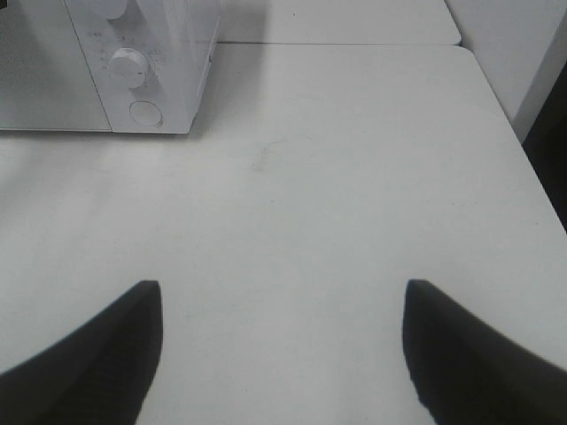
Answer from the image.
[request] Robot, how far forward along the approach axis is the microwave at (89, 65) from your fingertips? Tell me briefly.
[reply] 15.2 inches more.
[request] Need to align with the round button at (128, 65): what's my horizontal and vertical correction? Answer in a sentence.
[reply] Slide 5.8 inches to the left and 1.4 inches up.
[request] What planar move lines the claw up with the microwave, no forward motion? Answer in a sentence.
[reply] Correction is 7.6 inches to the left and 1.3 inches up.
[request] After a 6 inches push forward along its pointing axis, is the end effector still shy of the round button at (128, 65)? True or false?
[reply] True
